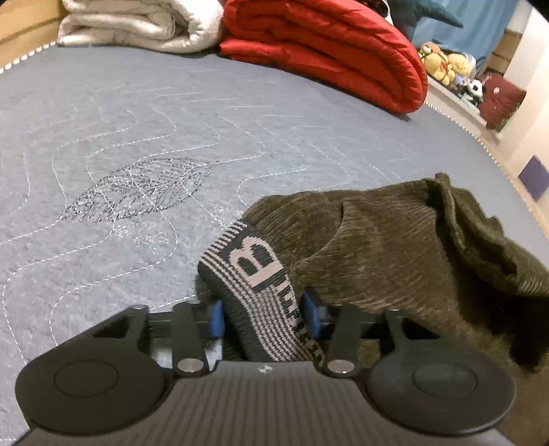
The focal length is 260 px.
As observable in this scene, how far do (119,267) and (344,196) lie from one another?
18.0cm

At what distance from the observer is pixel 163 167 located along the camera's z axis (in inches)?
8.60

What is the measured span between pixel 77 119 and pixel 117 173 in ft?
0.47

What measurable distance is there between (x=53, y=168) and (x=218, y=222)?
179 millimetres

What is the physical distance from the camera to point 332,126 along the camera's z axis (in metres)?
0.39

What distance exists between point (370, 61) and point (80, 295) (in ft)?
2.39

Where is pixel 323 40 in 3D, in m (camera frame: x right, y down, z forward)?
(0.137, -0.475, 0.495)

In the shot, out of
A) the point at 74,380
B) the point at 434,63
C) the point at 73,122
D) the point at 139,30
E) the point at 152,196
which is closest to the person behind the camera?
the point at 74,380

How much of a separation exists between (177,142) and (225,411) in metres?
0.26

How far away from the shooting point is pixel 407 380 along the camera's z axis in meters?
0.05

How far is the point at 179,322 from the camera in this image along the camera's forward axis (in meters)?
0.09

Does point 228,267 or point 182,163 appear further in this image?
point 182,163

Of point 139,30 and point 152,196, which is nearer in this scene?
point 152,196

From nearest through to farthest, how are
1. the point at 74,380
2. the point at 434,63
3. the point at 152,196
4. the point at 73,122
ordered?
1. the point at 74,380
2. the point at 152,196
3. the point at 73,122
4. the point at 434,63

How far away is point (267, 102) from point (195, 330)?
387 millimetres

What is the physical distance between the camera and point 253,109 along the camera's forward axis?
0.35m

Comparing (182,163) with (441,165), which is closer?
(182,163)

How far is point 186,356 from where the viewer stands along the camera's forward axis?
0.213 ft

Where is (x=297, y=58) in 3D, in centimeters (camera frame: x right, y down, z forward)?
(7.5, -44.4, 54.6)

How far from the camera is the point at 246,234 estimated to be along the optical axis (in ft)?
0.44

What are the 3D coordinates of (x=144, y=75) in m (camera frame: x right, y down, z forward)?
(-0.219, -0.276, 0.353)

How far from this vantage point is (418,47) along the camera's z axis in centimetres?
120.8

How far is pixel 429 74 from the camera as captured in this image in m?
1.07
